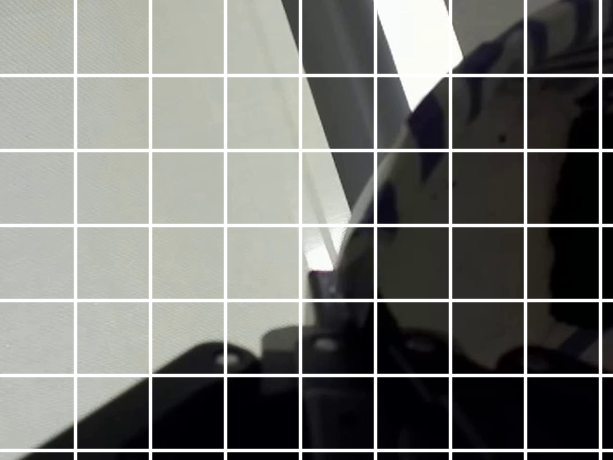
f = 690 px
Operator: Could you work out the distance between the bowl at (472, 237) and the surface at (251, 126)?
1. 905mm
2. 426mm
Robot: 2
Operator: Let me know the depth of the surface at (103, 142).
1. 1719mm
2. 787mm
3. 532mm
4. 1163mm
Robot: 3
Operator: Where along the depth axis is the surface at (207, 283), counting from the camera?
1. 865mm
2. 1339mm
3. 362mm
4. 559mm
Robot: 4
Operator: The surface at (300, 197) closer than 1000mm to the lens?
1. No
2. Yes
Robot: 2
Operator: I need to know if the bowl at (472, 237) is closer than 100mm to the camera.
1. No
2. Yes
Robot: 1
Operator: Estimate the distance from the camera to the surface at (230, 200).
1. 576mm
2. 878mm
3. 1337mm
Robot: 1
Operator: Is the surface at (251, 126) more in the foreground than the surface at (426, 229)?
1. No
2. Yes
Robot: 1
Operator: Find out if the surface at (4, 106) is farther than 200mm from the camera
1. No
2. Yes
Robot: 2
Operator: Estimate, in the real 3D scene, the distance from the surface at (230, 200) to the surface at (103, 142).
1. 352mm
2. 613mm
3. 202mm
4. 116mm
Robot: 4
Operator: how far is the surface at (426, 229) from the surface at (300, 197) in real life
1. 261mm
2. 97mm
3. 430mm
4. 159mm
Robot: 3
